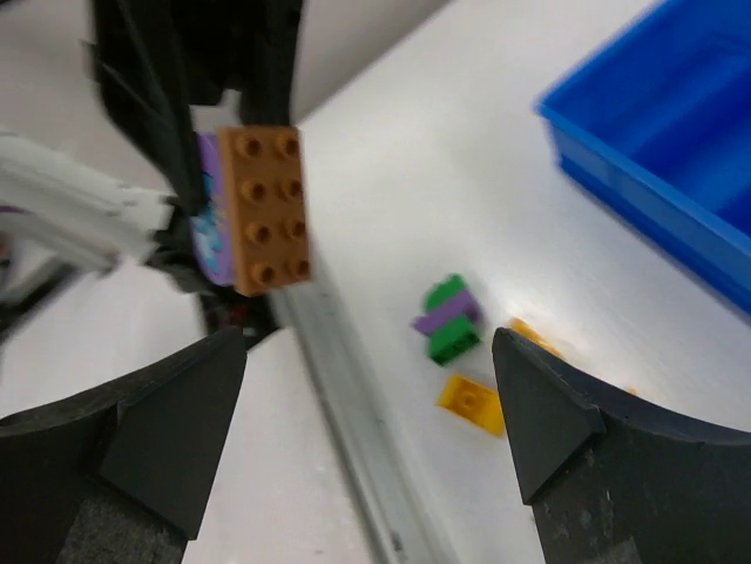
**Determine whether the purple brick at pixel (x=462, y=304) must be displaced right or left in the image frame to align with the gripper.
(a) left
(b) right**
(a)

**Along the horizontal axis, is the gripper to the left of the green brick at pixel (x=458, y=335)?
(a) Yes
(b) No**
(a)

